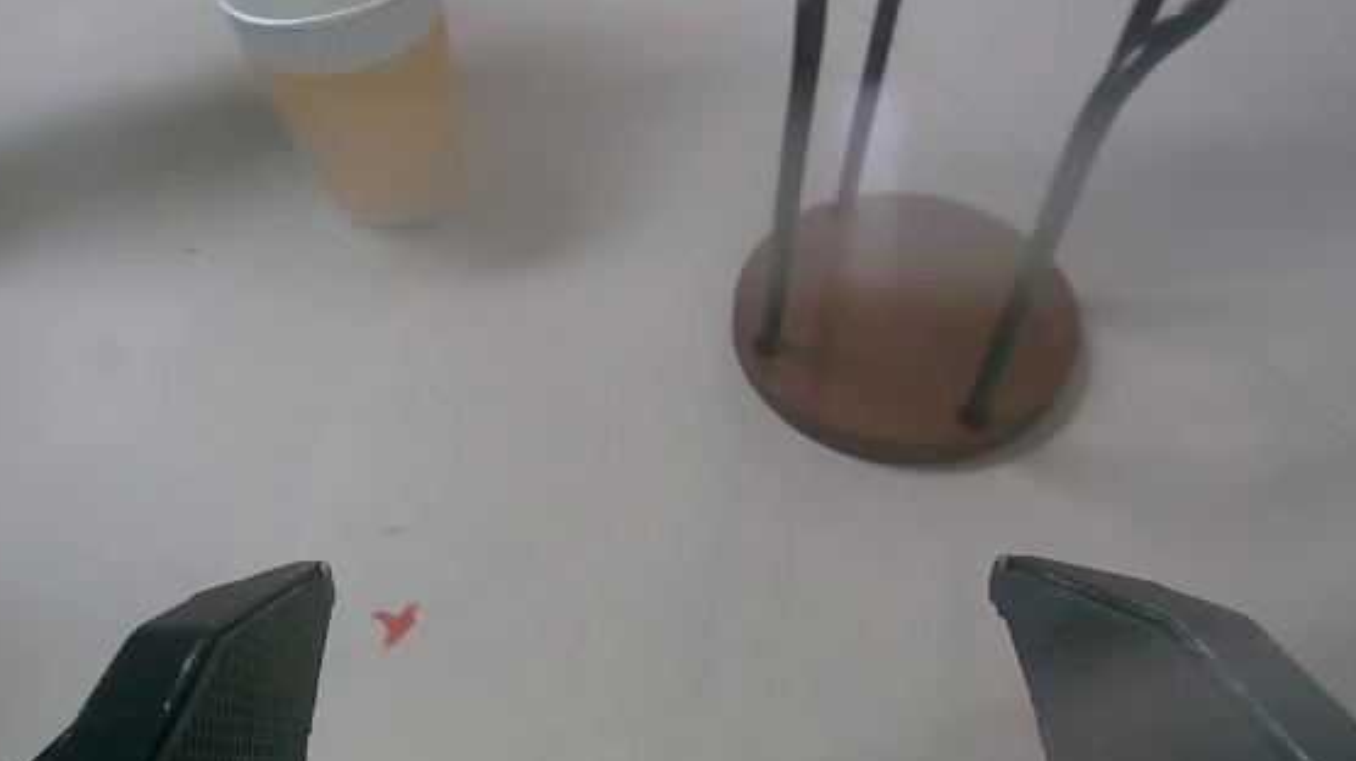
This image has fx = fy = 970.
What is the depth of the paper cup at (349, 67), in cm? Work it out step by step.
Real size ≈ 5.9 cm
Edges: (266, 76), (451, 57)
Size in pixels = √((451 − 266)² + (76 − 57)²) = 186 px
Distance = focal length × real size / size in pixels = 970 × 5.9 / 186 = 30.8 cm
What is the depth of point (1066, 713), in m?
0.087
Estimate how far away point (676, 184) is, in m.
0.350
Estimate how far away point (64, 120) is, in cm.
40.1
